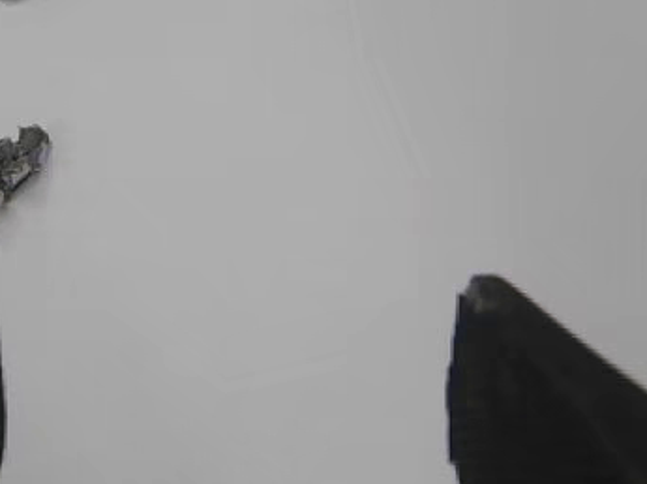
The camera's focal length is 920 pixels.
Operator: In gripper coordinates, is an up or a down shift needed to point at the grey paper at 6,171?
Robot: down
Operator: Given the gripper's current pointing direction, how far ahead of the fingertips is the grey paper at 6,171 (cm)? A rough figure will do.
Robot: 24 cm
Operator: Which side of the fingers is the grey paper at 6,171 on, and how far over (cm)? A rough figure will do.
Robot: 9 cm left
